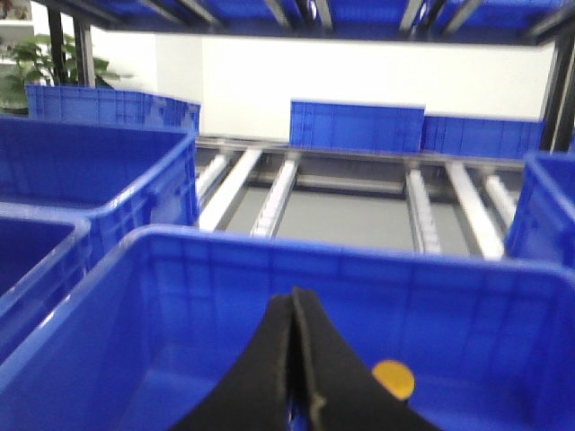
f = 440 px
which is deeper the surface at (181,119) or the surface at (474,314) The surface at (181,119) is the more distant one.
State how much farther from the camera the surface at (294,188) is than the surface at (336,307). Something like 68.3cm.
